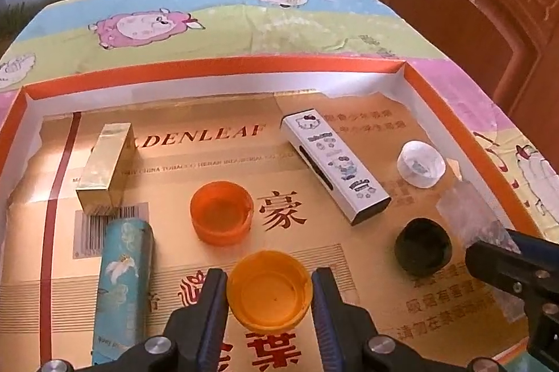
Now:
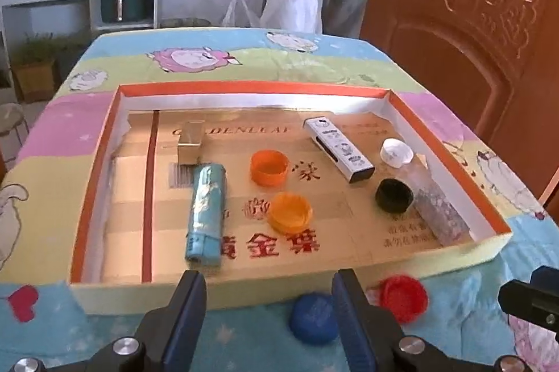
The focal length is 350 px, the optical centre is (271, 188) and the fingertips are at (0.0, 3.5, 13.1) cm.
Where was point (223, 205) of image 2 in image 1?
[148, 289]
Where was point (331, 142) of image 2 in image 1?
[322, 157]
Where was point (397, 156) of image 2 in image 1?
[422, 169]
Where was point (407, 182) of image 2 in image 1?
[444, 219]
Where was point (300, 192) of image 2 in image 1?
[276, 248]
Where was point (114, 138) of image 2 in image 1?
[11, 170]
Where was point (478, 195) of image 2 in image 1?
[524, 220]
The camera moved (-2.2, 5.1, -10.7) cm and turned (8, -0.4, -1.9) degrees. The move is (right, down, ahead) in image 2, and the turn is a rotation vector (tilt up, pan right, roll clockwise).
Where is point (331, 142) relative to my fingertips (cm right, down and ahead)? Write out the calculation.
In image 1: (322, 157)
Lens distortion: small
With the camera's turn undone = (322, 157) rotated by (-8, 0.4, 1.9) degrees = (325, 208)
Shift in y = 208 - 142 = 66 px
Pixels from centre = 208 - 188 = 20 px
Depth = (focal length · move down - pixels from centre · move ahead) / shift = (350 · 5.1 - 20 · (-10.7)) / 66 = (1785 - (-214)) / 66 = 1999 / 66 = 30.3 cm
Right of the camera = (x - centre x) · depth / focal length = (331 - 271) · 30.3 / 350 = 5.2 cm
Down from the camera = (y - centre y) · depth / focal length = (142 - 188) · 30.3 / 350 = -4.0 cm
Offset = (right, down, depth) - fingertips = (5.2, -4.0, 30.3) - (0.0, 3.5, 13.1) = (5.2, -7.5, 17.2) cm
Is that point where the fingertips would close? no
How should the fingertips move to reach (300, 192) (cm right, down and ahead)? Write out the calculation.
In image 1: (276, 248)
Lens distortion: small
With the camera's turn undone = (276, 248) rotated by (-8, 0.4, 1.9) degrees = (276, 300)
Shift in y = 300 - 192 = 108 px
Pixels from centre = 300 - 188 = 112 px
Depth = (focal length · move down - pixels from centre · move ahead) / shift = (350 · 5.1 - 112 · (-10.7)) / 108 = (1785 - (-1198.4)) / 108 = 2983.4 / 108 = 27.6 cm
Right of the camera = (x - centre x) · depth / focal length = (300 - 271) · 27.6 / 350 = 2.3 cm
Down from the camera = (y - centre y) · depth / focal length = (192 - 188) · 27.6 / 350 = 0.3 cm
Offset = (right, down, depth) - fingertips = (2.3, 0.3, 27.6) - (0.0, 3.5, 13.1) = (2.3, -3.2, 14.5) cm
Is that point where the fingertips would close? no
